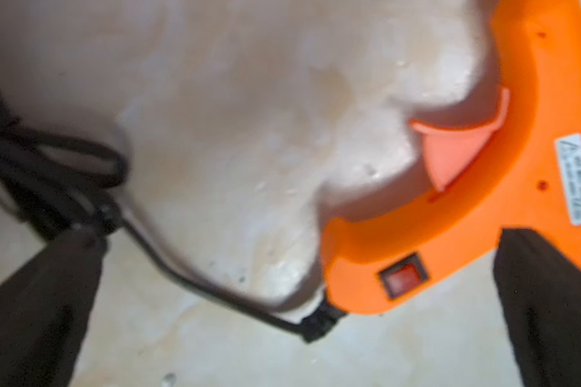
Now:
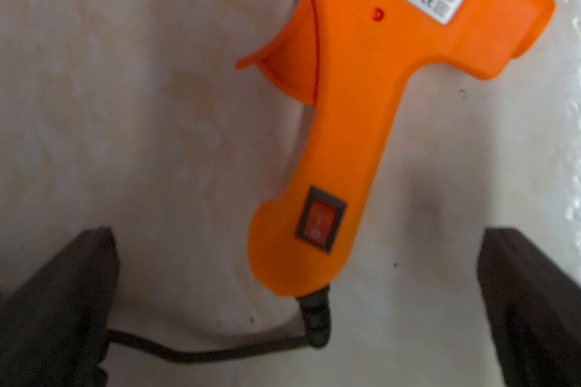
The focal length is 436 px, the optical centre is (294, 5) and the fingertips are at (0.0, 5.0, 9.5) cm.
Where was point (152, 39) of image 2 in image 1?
[334, 28]
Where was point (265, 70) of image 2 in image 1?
[413, 134]
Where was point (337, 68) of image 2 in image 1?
[495, 196]
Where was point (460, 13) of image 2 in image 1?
out of view
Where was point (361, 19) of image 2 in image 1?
[531, 179]
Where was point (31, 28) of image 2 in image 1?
out of view
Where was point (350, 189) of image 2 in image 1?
[438, 271]
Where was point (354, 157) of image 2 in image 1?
[456, 254]
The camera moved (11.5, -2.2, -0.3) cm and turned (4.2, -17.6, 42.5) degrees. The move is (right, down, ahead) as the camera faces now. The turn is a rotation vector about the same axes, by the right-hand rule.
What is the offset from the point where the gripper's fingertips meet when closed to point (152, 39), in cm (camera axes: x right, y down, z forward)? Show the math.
Same point in image 1: (334, 28)
Lens distortion: small
With the camera's turn undone = (334, 28) rotated by (-4.2, 17.6, -42.5) degrees = (483, -26)
Parallax in x = 483 - 152 = 331 px
Pixels from centre = 483 - 294 = 189 px
Depth = (focal length * move right - pixels from centre * move ahead) / parallax = (436 * 11.5 - 189 * (-0.3)) / 331 = (5014 - (-56.7)) / 331 = 5070.7 / 331 = 15.3 cm
Right of the camera = (x - centre x) * depth / focal length = (152 - 294) * 15.3 / 436 = -5.0 cm
Down from the camera = (y - centre y) * depth / focal length = (39 - 5) * 15.3 / 436 = 1.2 cm
Offset = (right, down, depth) - fingertips = (-5.0, 1.2, 15.3) - (0.0, 5.0, 9.5) = (-5.0, -3.8, 5.8) cm
Would the fingertips close on that exact spot? no
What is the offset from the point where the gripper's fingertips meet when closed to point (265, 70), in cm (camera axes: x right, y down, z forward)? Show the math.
Same point in image 1: (413, 134)
Lens distortion: small
With the camera's turn undone = (413, 134) rotated by (-4.2, 17.6, -42.5) degrees = (652, 1)
Parallax in x = 652 - 265 = 387 px
Pixels from centre = 652 - 294 = 358 px
Depth = (focal length * move right - pixels from centre * move ahead) / parallax = (436 * 11.5 - 358 * (-0.3)) / 387 = (5014 - (-107.4)) / 387 = 5121.4 / 387 = 13.2 cm
Right of the camera ≈ -0.9 cm
Down from the camera ≈ 1.8 cm
Offset = (right, down, depth) - fingertips = (-0.9, 1.8, 13.2) - (0.0, 5.0, 9.5) = (-0.9, -3.2, 3.7) cm
Would the fingertips close on that exact spot? no
